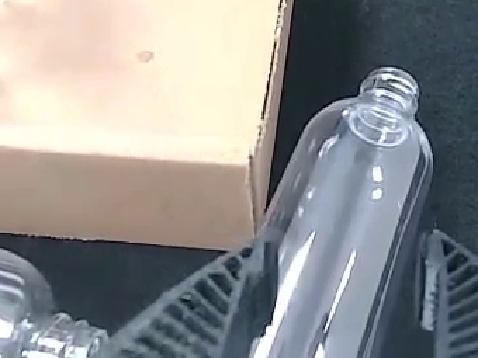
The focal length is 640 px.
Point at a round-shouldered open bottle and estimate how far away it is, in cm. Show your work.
Location: (346, 197)
Opposite edges: (268, 233), (398, 272)
Span in pixels = √((398 - 268)² + (272 - 233)²) = 136 px
Actual span ≈ 3.6 cm
Depth = focal length · actual span / span in pixels = 640 · 3.6 / 136 = 16.9 cm
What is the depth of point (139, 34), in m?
0.244
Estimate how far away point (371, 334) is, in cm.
15.6
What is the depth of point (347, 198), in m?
0.171
